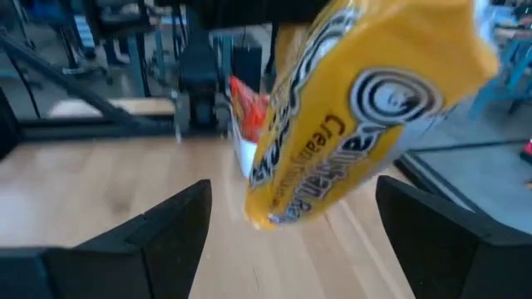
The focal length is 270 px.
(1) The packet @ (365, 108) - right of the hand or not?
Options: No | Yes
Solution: Yes
